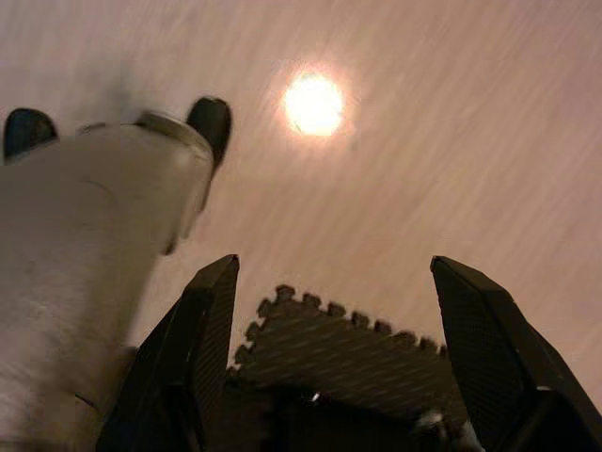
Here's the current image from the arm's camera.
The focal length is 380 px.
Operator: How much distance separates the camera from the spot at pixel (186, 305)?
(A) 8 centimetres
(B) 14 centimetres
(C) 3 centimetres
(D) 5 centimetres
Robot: (A) 8 centimetres
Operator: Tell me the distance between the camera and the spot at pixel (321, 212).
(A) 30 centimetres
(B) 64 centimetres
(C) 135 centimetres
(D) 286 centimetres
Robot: (B) 64 centimetres
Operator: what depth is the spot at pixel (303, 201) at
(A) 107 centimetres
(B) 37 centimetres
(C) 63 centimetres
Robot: (C) 63 centimetres
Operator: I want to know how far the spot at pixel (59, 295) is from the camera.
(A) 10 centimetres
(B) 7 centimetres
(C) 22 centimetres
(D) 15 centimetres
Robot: (A) 10 centimetres
